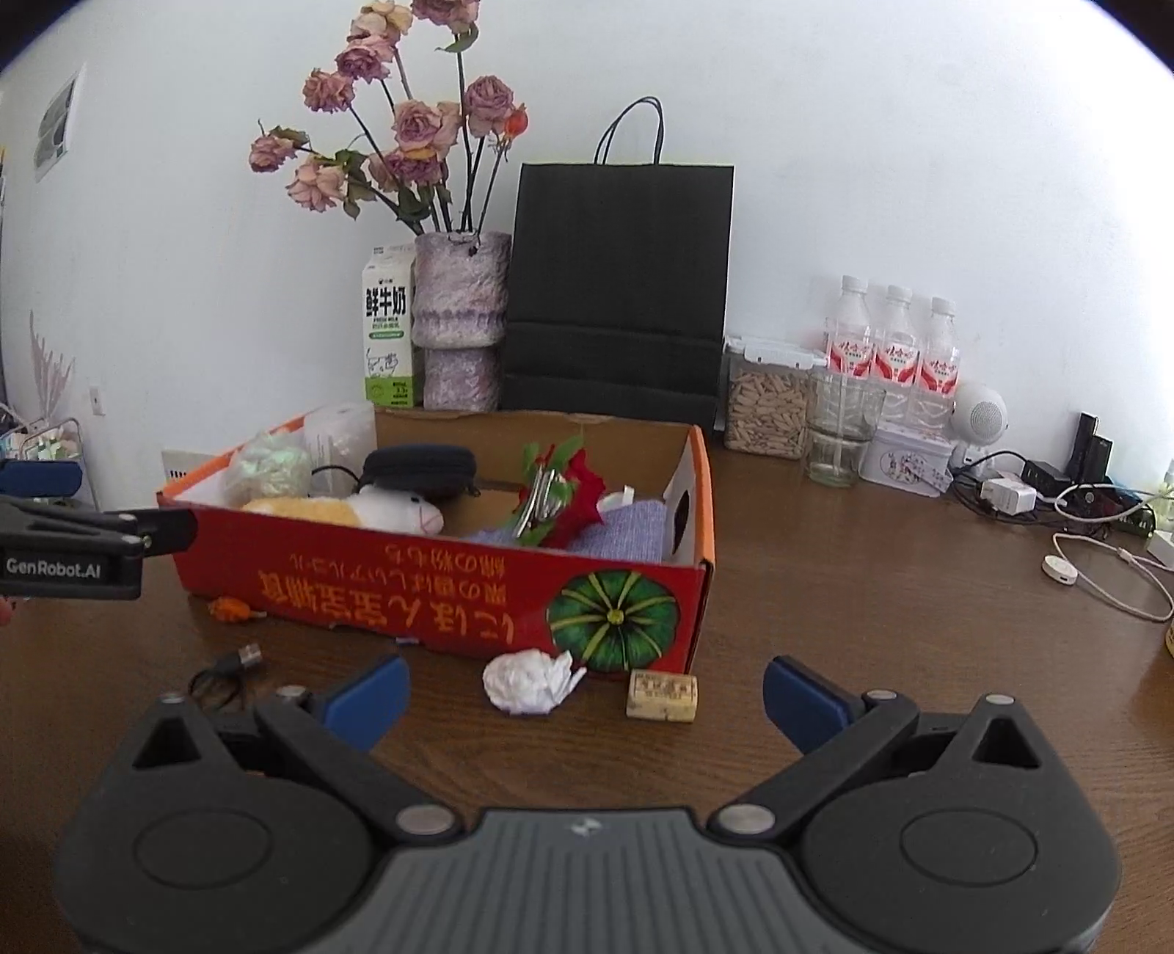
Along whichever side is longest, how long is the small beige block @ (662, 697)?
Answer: 3.2 cm.
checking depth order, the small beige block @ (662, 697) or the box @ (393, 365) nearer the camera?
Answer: The small beige block.
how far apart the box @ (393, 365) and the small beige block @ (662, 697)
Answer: 62.6 cm.
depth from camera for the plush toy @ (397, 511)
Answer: 32.6 cm.
